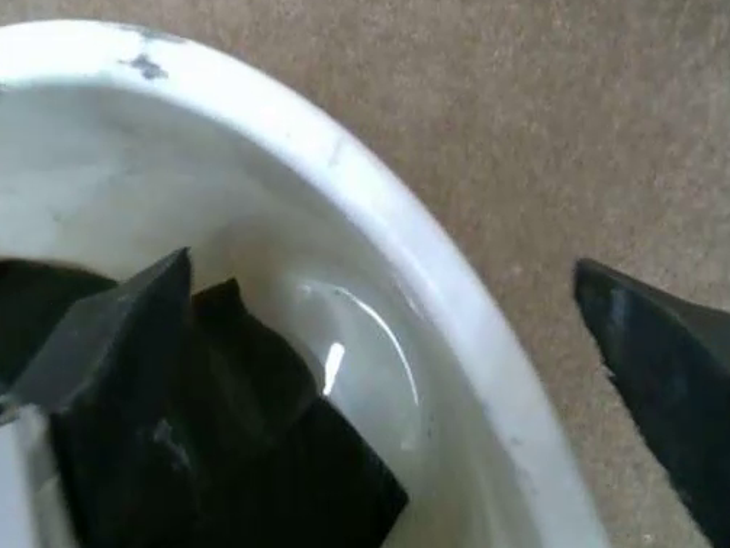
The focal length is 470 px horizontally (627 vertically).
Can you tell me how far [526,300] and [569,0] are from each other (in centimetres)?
16.5

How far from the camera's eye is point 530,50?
0.350 metres

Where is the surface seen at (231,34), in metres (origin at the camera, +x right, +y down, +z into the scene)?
(-0.109, -0.147, 0.373)

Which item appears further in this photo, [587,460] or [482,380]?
[587,460]

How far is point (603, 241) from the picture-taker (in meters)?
0.344

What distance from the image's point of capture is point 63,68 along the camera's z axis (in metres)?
0.094

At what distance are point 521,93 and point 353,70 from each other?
12.5cm

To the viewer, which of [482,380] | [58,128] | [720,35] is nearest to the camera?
[482,380]

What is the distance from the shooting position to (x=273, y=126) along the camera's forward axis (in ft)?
0.301

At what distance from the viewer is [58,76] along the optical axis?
9.5 centimetres

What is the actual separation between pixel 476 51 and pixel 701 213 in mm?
175

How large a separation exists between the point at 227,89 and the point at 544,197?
30.1cm

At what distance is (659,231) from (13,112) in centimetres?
37.2

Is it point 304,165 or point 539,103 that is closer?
point 304,165

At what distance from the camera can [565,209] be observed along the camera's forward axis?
0.348m

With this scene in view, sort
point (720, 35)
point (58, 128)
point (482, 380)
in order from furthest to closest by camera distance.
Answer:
point (720, 35) → point (58, 128) → point (482, 380)

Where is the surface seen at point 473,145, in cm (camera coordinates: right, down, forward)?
(8.0, -7.1, 35.4)

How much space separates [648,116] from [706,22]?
5.9cm

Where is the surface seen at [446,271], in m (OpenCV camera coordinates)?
(0.015, 0.000, 0.087)

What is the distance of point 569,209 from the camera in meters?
0.347

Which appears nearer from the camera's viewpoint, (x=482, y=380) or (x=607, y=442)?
(x=482, y=380)

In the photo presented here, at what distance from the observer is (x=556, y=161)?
0.348 m

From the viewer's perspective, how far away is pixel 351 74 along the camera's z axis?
1.187 feet
